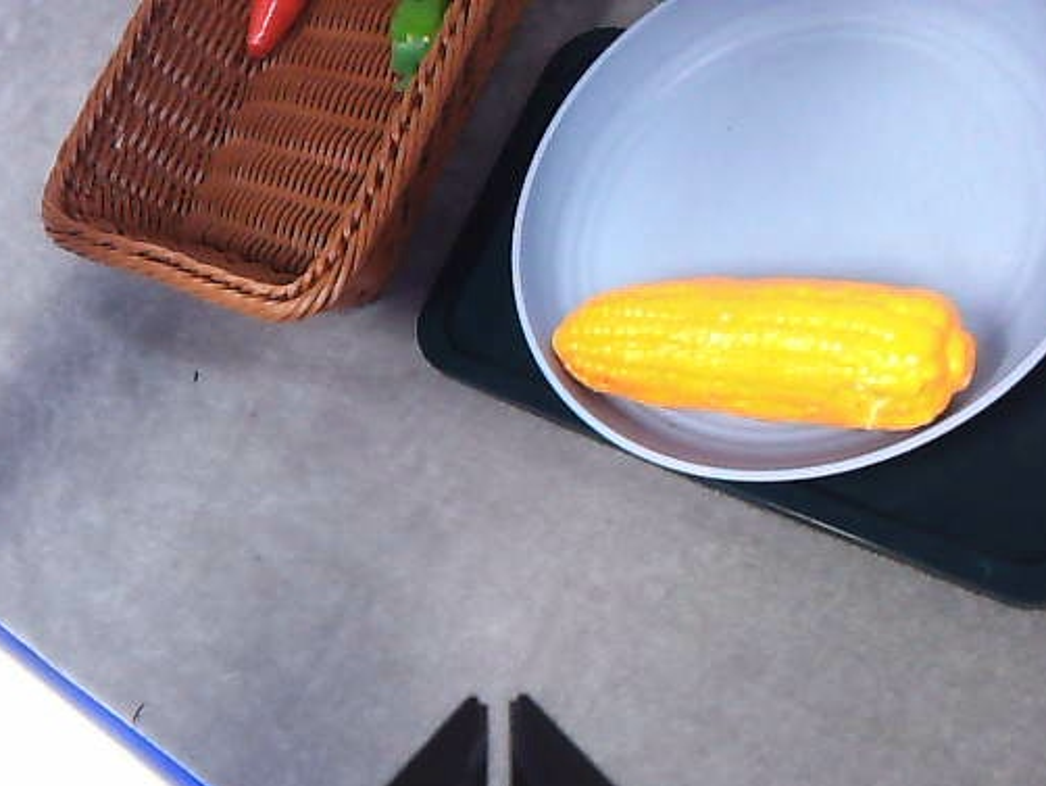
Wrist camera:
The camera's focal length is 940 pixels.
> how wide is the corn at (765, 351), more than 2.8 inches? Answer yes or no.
no
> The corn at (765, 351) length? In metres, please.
about 0.13 metres
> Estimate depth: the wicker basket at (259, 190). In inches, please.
about 18 inches
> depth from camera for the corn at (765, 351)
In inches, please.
about 11 inches
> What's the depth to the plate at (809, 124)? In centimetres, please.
about 34 centimetres
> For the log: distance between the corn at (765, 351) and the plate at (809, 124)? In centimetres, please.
about 11 centimetres
